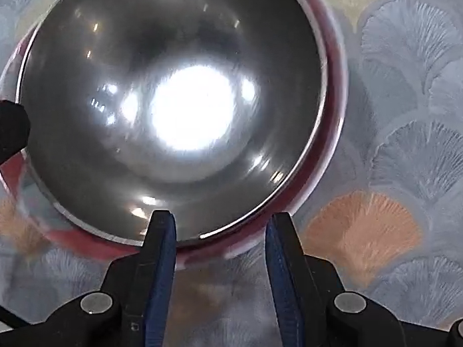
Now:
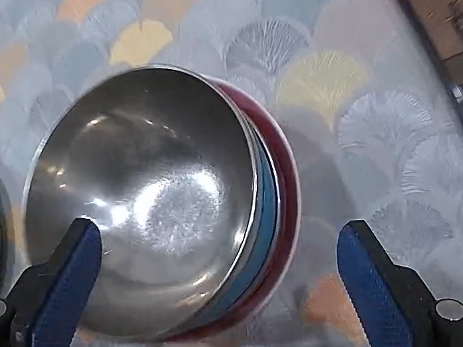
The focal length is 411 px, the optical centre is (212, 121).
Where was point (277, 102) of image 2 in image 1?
out of view
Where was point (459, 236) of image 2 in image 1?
out of view
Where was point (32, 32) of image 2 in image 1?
out of view
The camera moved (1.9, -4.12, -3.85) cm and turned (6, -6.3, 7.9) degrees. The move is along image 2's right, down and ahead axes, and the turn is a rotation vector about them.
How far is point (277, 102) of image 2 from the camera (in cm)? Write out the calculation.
Same point in image 1: out of view, so can't triangulate
Estimated depth ≈ 25.1 cm
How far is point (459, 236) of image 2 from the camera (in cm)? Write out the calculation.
Same point in image 1: out of view, so can't triangulate
Estimated depth ≈ 18.7 cm
